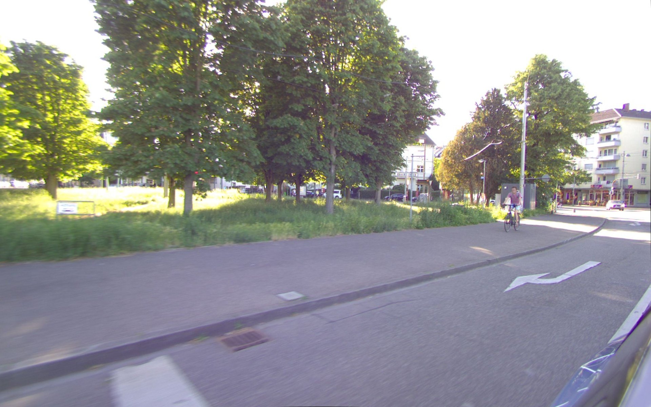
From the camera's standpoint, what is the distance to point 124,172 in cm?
1308

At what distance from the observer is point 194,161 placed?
14306 mm

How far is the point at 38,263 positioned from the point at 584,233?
59.6ft

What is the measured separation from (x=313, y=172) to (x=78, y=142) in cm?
1831

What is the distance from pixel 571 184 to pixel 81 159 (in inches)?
3601

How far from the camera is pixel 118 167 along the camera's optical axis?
13143 millimetres

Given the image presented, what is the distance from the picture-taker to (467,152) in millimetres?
36819

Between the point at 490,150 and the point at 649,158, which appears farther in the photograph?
the point at 649,158

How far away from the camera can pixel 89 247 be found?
22.0ft

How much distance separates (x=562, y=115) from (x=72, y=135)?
37.3 meters

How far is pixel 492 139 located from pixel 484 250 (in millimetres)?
27702

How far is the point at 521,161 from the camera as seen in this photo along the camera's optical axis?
31930 millimetres

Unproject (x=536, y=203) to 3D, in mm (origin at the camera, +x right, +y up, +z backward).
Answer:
(19041, -335, -29693)

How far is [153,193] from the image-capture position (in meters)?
37.6

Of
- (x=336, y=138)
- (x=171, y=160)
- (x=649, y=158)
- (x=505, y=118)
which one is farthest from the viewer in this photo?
(x=649, y=158)

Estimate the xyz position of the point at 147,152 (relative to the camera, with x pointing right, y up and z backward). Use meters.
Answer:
(-7.17, 1.88, -13.93)

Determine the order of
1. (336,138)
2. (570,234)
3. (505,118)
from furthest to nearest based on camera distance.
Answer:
(505,118), (336,138), (570,234)

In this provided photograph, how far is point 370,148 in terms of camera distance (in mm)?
21329

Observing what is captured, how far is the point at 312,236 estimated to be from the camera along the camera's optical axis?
10.2m

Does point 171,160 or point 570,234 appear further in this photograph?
point 570,234

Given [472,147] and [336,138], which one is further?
[472,147]

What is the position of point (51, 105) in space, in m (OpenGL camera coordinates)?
(-16.55, 5.53, -20.62)

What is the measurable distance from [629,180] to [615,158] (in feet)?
20.7
